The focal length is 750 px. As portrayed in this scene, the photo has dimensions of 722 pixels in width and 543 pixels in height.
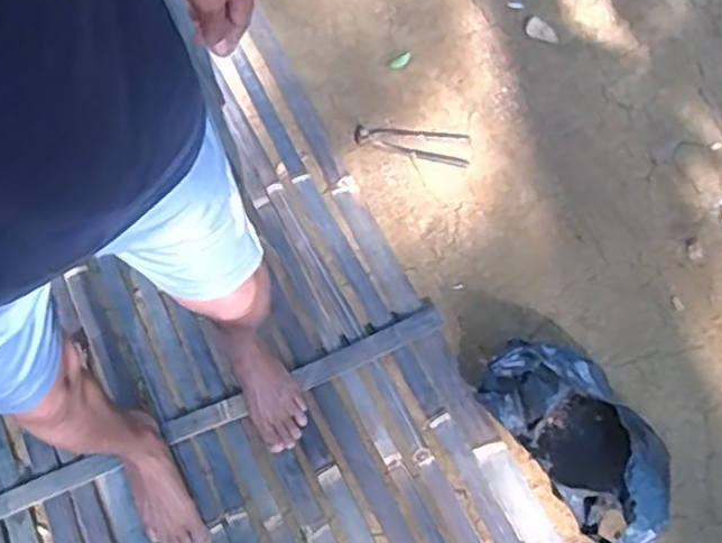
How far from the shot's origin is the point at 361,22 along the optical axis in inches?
62.57

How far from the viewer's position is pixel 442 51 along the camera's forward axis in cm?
160.1

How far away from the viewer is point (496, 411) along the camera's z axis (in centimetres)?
120.5

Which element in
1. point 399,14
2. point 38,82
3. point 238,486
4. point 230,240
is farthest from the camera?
point 399,14

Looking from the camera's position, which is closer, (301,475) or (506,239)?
(301,475)

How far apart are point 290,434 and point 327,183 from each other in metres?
0.492

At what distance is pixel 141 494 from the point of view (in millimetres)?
1096

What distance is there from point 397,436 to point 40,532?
0.577 m

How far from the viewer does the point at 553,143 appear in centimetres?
147.0

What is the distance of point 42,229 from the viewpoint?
437 millimetres

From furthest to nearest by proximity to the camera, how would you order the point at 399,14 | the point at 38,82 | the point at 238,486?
the point at 399,14 > the point at 238,486 > the point at 38,82

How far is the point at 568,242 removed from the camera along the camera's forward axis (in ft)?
4.550

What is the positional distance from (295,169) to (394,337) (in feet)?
1.238

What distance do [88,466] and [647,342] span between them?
94.0cm

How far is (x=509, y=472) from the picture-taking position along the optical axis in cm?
119.4

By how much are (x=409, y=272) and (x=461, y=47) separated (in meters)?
0.539

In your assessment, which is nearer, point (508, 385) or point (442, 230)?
point (508, 385)

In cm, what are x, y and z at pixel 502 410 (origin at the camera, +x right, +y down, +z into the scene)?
(22.2, 21.9, 119.9)

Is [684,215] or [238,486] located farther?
[684,215]

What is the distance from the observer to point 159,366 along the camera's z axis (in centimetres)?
123.5

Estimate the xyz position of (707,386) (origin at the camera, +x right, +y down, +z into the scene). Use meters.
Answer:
(0.560, 0.188, 1.267)

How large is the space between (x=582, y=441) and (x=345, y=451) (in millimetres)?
368

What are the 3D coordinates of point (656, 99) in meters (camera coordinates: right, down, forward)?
(0.573, -0.335, 1.540)
